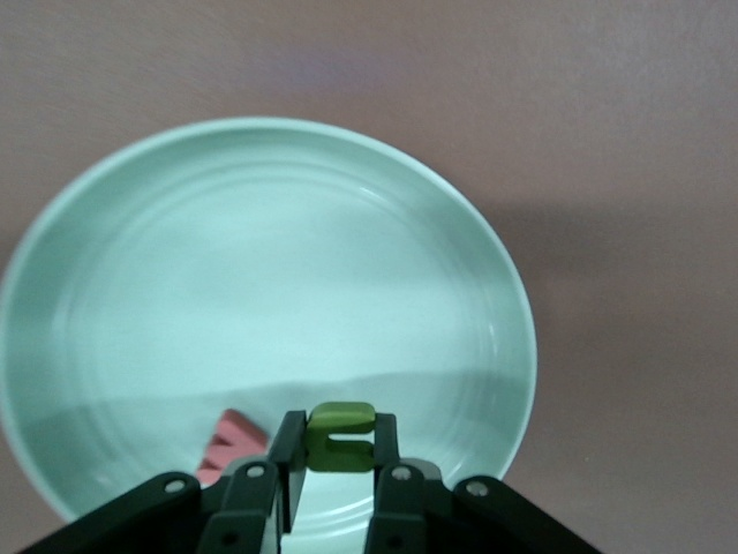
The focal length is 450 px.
Compute the depth of the green plate near (266, 266) in camera coordinates. In inches, please.
6.8
